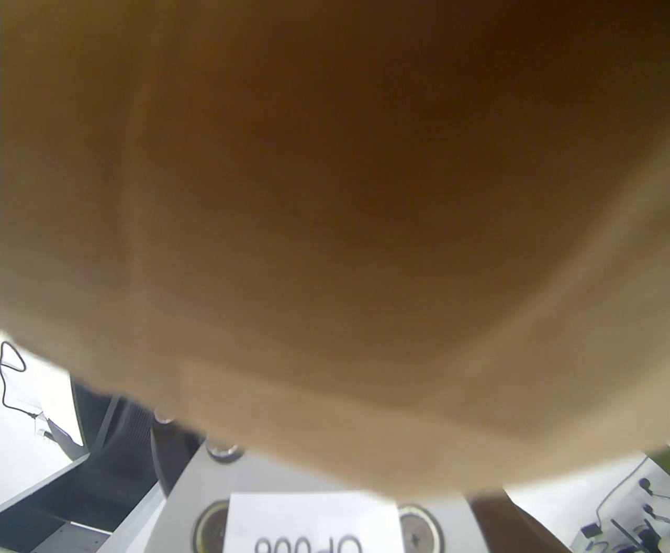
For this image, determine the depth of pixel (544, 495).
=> 1185 mm
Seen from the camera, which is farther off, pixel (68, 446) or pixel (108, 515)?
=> pixel (68, 446)
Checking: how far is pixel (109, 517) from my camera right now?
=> 459 mm
